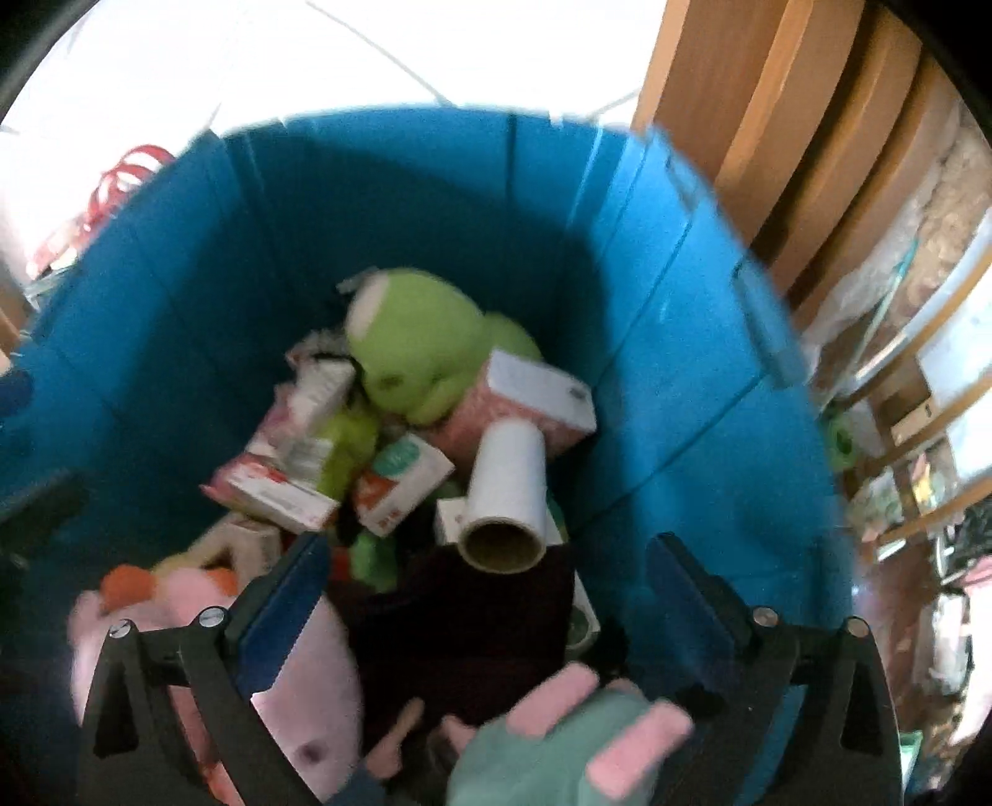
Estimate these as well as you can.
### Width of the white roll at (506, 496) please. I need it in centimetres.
4.4

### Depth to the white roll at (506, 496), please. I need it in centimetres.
20.1

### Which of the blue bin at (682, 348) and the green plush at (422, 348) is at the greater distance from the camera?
green plush

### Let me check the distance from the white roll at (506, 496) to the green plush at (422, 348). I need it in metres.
0.138

